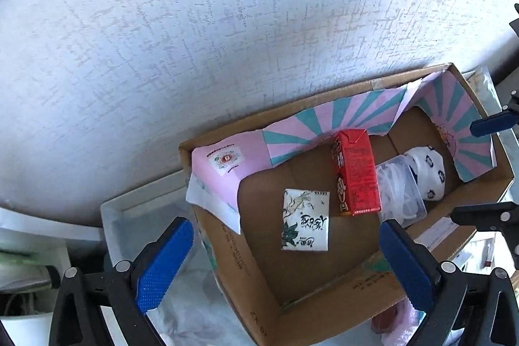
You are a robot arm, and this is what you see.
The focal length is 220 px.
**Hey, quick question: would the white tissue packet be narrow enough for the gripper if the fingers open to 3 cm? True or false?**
false

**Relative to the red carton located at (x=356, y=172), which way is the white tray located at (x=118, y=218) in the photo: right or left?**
left

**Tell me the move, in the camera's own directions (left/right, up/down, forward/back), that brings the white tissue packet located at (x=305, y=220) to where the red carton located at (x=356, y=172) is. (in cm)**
right 4.6 cm, up 4.9 cm and back 2.0 cm

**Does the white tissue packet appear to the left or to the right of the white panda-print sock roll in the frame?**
left

